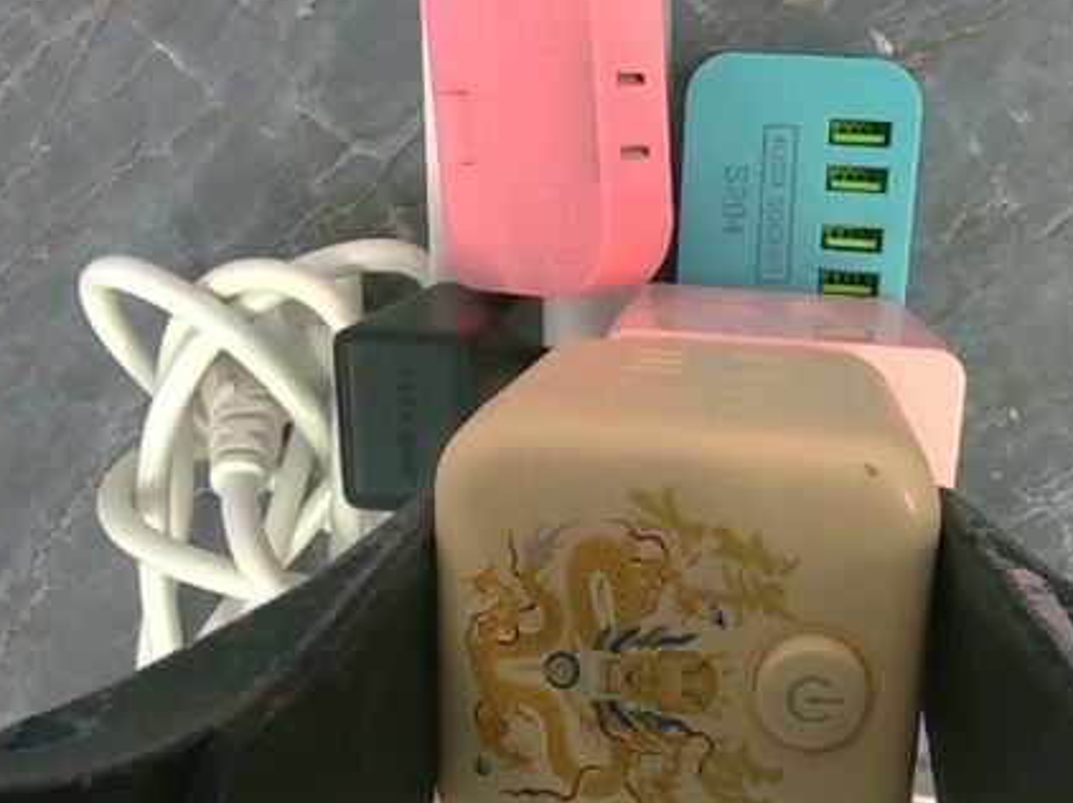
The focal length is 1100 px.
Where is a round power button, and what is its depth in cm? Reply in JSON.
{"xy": [812, 677], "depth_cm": 11.9}
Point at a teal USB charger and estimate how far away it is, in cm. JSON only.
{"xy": [797, 123], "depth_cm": 22.6}
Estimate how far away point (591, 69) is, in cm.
19.1
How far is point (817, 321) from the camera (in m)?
0.188
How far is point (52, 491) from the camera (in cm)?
30.1
